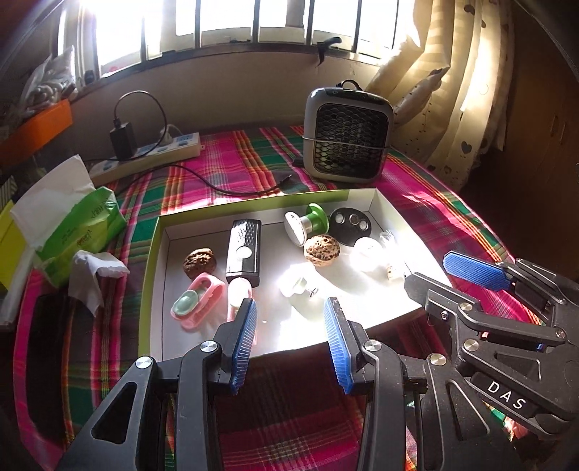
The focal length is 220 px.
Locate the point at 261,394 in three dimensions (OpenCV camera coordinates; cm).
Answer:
(-1.9, 10.1, 12.7)

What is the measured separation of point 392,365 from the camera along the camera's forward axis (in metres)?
0.065

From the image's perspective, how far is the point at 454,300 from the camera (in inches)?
3.60

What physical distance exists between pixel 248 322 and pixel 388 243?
0.181 m

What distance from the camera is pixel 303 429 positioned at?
0.111 metres

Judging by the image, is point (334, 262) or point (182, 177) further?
point (182, 177)

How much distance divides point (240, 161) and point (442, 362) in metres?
0.360

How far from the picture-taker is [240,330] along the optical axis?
0.091m

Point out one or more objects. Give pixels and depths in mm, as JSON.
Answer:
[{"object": "remote", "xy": [243, 249], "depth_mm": 182}, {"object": "tray", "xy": [156, 261], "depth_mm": 169}]

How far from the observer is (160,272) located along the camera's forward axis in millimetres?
175

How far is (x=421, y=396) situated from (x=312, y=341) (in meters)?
0.102

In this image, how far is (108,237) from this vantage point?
200 mm

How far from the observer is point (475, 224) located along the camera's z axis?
0.270 metres

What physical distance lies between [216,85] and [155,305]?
50.4cm

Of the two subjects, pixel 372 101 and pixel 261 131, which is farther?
pixel 261 131

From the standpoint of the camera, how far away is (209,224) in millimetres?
214

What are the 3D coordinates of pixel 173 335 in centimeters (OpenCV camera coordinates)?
(-9.0, 6.9, 14.8)

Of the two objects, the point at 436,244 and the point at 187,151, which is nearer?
the point at 436,244
